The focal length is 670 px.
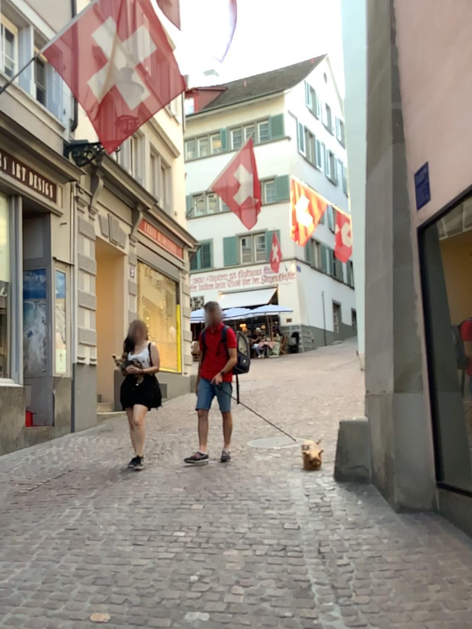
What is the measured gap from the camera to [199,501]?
4.97 m

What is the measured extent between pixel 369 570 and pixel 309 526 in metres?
0.83

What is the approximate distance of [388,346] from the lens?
4.87m

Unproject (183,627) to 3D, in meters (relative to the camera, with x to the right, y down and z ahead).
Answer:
(-0.23, 1.36, 2.88)

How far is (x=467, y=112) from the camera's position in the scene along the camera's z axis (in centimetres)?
391

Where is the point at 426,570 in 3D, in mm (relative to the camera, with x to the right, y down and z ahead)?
(988, 1329, 3495)

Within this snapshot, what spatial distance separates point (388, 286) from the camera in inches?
195

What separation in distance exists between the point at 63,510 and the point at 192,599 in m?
1.85

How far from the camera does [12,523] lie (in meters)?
4.44

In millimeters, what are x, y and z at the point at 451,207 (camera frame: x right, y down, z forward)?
(1353, -672, 4258)

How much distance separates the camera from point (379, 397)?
4.96 meters

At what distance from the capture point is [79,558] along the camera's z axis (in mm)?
3751

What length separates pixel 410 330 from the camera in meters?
4.84

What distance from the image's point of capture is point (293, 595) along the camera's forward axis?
3.22 meters

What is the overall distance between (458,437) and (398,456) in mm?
437
